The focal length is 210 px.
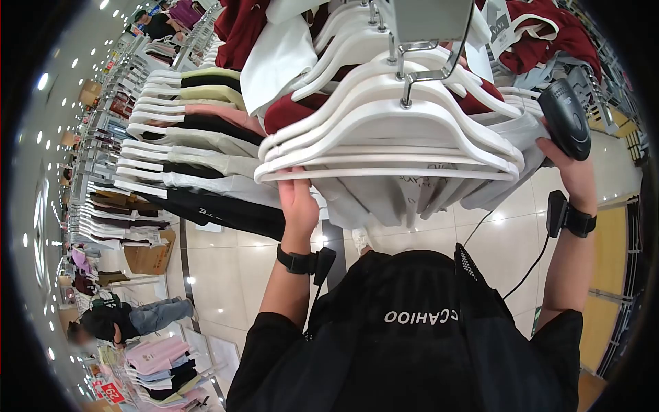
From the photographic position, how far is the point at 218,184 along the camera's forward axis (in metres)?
0.310

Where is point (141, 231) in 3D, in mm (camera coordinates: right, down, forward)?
(-1176, 121, 873)

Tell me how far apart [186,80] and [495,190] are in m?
0.707

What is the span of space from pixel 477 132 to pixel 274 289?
1.254 feet

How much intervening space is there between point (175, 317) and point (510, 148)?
2.358 m

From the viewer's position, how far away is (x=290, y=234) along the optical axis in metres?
0.347

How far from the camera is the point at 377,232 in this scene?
4.498 ft

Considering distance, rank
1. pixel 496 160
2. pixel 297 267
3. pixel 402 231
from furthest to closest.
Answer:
pixel 402 231, pixel 297 267, pixel 496 160

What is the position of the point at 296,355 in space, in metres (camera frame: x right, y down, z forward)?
(-0.050, 0.188, 0.228)

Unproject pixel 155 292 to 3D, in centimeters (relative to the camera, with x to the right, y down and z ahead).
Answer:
(-211.5, 94.9, 166.7)

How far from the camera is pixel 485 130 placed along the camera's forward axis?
0.556 feet

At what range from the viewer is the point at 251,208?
1.248 ft

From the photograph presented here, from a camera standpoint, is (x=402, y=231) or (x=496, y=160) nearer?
(x=496, y=160)

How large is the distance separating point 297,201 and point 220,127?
0.265m

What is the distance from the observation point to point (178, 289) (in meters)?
1.654

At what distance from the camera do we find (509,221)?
1.100 metres

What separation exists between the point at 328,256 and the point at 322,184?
12.9 centimetres

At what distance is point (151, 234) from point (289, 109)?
4.360 ft

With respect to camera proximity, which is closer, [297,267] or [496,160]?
[496,160]

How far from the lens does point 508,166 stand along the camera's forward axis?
18.3 cm

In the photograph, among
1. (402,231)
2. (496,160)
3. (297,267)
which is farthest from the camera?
(402,231)

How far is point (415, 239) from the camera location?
1.375m
